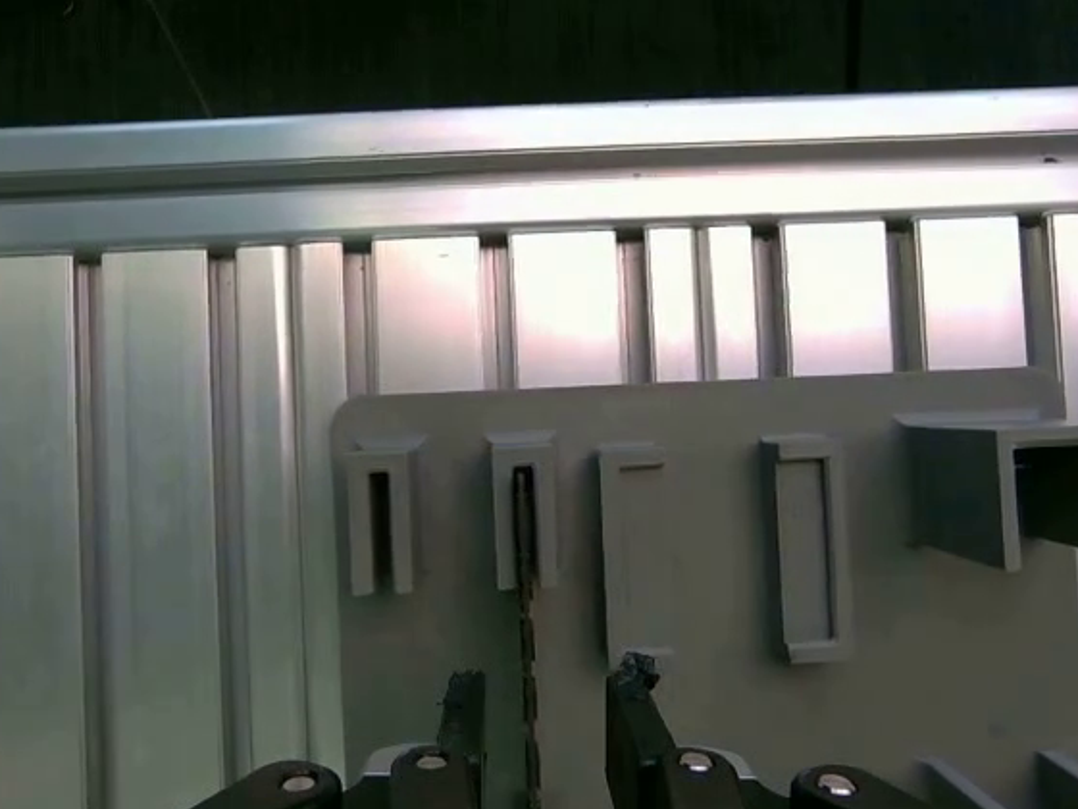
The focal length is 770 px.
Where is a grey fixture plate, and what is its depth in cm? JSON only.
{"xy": [953, 665], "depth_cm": 21.1}
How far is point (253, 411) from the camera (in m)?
0.218
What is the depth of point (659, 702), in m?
0.210
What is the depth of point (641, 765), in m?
0.119
